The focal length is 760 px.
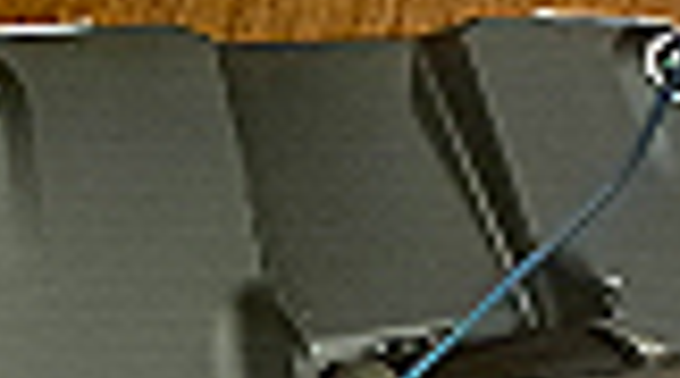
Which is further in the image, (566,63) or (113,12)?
(113,12)

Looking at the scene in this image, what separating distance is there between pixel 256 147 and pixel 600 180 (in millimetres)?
253

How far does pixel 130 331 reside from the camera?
0.41 m

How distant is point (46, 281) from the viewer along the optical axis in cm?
40.8

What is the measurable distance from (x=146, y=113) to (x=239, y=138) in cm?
7.2

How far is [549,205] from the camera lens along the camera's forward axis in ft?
1.80

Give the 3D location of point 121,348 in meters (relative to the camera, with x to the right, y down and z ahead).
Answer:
(-0.120, 0.087, 0.405)

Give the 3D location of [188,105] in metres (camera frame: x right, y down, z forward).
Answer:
(-0.096, -0.053, 0.477)

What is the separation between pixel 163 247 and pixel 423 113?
0.798 ft

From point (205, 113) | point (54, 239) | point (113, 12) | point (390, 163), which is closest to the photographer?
point (54, 239)

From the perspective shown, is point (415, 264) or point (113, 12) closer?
point (415, 264)

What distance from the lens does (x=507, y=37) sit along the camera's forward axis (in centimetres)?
60.2

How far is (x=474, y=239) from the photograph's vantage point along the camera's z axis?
554 millimetres

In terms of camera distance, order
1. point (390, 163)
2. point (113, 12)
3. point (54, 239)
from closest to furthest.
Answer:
point (54, 239) → point (390, 163) → point (113, 12)

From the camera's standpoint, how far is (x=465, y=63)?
58.1 cm

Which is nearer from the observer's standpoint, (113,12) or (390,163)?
(390,163)

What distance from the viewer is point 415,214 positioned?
54.3 cm

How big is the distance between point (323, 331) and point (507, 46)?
270 millimetres

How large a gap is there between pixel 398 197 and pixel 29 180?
0.25 m

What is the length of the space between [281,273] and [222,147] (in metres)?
0.09

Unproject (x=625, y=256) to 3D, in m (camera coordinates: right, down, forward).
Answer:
(0.200, 0.048, 0.558)

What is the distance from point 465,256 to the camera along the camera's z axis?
0.55 meters

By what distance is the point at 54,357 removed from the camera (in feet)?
1.29
